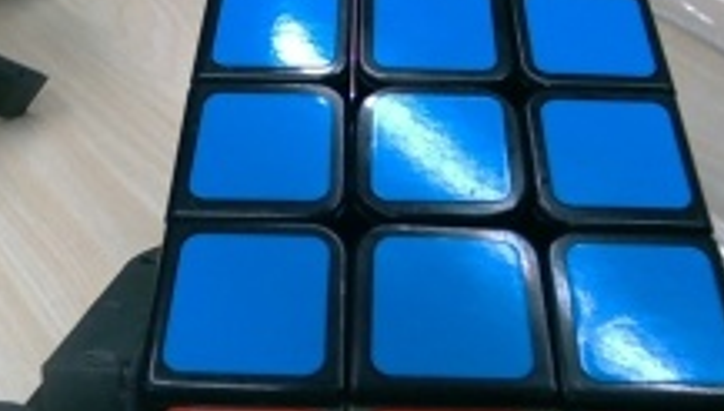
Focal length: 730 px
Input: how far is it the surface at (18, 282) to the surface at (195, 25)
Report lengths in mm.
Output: 148 mm.
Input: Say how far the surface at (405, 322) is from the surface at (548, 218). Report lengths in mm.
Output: 19 mm.
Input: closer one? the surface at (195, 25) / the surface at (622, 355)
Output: The surface at (622, 355).
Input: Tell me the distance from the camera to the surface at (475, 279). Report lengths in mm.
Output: 70 mm.
